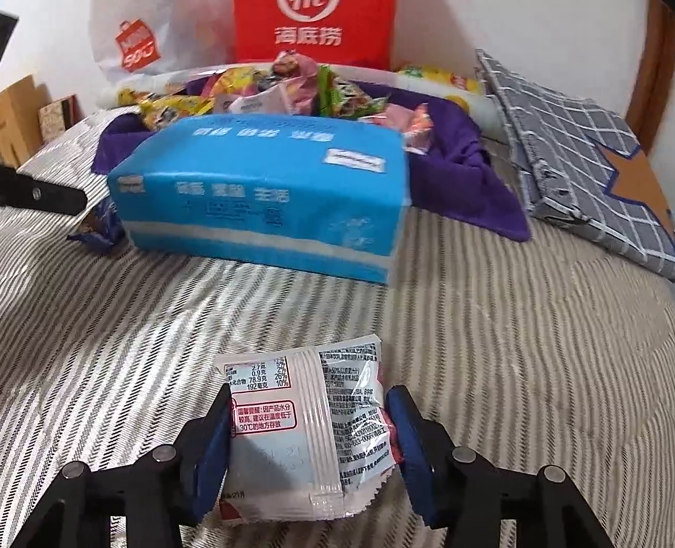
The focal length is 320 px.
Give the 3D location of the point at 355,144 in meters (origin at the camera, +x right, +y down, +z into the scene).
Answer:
(0.010, -0.065, 0.153)

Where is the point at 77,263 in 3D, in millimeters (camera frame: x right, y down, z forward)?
(-171, -12, 164)

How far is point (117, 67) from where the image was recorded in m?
0.379

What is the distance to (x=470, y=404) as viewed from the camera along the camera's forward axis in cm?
12.7

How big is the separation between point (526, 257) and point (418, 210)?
85 mm

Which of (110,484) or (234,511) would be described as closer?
(110,484)

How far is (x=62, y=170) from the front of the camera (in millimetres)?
269

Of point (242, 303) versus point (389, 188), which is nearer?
point (389, 188)

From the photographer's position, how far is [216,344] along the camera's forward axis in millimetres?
136

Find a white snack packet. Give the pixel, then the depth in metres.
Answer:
(307,434), 0.092 metres

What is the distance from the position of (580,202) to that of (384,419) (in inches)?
10.04

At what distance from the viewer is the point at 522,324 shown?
6.34 inches

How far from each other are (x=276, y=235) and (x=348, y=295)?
0.047 metres

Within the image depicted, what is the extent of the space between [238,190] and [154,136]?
8.7 centimetres

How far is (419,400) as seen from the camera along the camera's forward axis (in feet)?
0.416

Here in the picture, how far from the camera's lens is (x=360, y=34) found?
1.132 ft

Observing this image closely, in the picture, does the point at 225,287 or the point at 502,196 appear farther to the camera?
the point at 502,196

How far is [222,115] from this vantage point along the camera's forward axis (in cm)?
18.0
